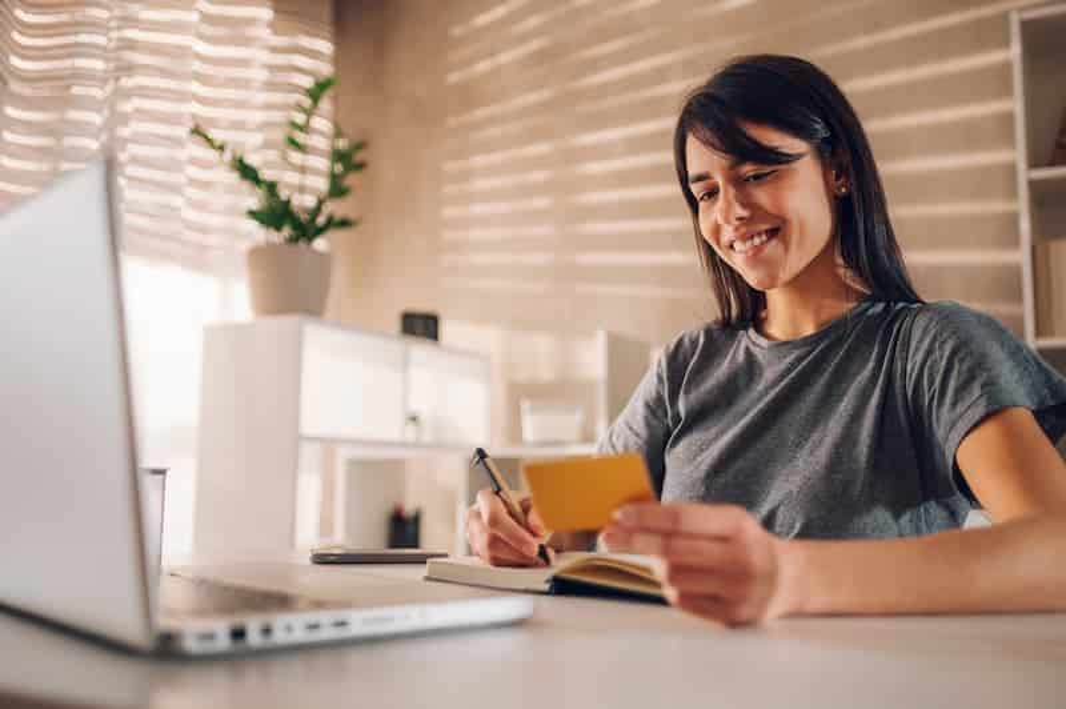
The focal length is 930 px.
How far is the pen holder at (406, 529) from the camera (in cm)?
349.4
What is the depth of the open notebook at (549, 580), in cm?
86.6
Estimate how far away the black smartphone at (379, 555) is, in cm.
118.4
